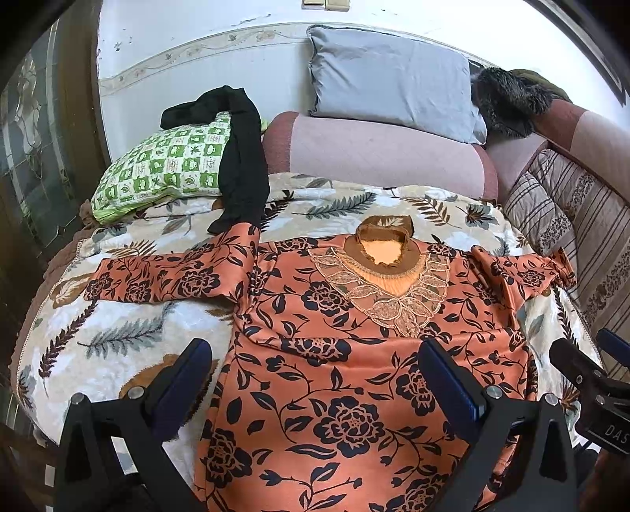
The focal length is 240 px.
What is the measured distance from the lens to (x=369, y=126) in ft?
2.111

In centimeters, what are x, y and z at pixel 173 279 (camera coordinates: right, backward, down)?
(-21.7, -32.9, 1.4)

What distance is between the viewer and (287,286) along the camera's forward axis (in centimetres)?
37.8

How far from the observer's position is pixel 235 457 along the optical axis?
0.186 metres

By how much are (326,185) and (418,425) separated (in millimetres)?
581

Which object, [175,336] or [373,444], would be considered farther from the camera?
[175,336]

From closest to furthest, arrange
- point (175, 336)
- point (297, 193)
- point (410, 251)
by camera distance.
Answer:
point (175, 336)
point (410, 251)
point (297, 193)

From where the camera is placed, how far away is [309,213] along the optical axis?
566mm

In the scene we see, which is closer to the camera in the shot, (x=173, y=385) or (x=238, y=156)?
(x=173, y=385)

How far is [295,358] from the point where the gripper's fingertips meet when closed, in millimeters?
175

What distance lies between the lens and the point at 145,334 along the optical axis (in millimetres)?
292

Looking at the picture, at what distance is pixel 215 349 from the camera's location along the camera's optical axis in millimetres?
293

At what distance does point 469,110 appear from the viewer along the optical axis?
60.8cm

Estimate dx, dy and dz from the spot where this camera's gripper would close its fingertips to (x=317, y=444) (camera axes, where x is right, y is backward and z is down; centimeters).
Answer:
(0.4, -7.1, 14.4)

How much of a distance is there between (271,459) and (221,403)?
0.287ft

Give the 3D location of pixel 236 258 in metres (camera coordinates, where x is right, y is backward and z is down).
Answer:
(-0.112, -0.336, -0.016)

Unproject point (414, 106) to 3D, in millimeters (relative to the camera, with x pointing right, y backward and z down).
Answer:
(331, -610, -536)

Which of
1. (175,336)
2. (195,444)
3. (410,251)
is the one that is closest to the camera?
(195,444)

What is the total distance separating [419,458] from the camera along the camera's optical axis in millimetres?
184

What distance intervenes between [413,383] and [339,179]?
0.558 m

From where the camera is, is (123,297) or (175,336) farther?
(123,297)

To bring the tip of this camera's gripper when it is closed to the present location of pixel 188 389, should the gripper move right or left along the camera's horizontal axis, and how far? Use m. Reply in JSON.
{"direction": "left", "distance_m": 0.050}

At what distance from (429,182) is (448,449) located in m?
0.678

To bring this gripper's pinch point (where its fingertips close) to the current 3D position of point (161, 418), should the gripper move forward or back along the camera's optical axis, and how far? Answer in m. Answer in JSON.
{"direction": "back", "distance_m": 0.072}

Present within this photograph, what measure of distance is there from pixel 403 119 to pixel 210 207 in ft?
2.120

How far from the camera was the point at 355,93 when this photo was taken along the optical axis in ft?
1.999

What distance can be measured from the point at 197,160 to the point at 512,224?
3.114 feet
